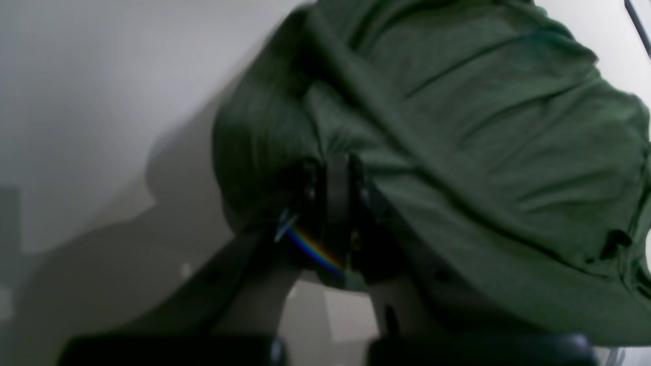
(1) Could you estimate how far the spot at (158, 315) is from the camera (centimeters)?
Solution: 5.3 cm
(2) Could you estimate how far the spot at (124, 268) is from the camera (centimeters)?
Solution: 12.8 cm
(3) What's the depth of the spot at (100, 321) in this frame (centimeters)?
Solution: 12.5 cm
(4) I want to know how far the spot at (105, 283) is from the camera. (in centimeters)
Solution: 12.5 cm
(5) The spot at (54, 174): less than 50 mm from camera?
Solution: no
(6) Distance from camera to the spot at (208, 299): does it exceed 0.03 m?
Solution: yes
